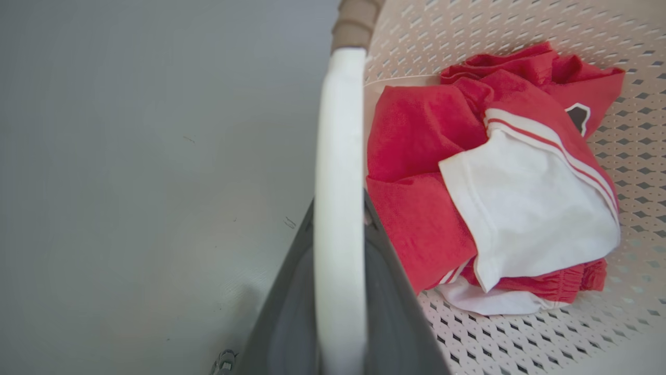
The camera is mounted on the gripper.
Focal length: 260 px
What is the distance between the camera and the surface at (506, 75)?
158 mm.

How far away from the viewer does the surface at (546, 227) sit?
154 mm.

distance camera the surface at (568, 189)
148 mm.

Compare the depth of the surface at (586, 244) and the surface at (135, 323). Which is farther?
The surface at (135, 323).

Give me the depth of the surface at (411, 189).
149 mm.

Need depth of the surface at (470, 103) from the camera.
157 mm.

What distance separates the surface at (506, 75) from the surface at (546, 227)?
99 mm.

